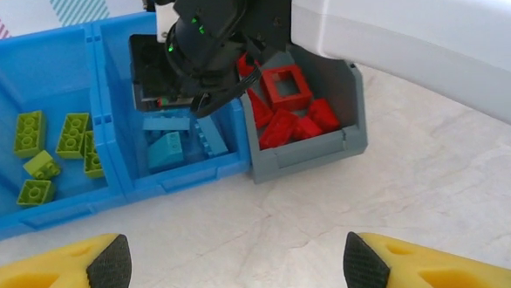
### Could you estimate how far the green brick at (71, 140) is from the camera?
Options: 70 centimetres | 46 centimetres | 30 centimetres | 106 centimetres
46 centimetres

### How far to the left or right of where the gripper is pointing is the glossy lime brick at (38, 191)?
Options: 24 centimetres left | 24 centimetres right
24 centimetres left

### After going 10 centimetres forward, am I still short of the glossy lime brick at (38, 191)?
Options: No | Yes
Yes

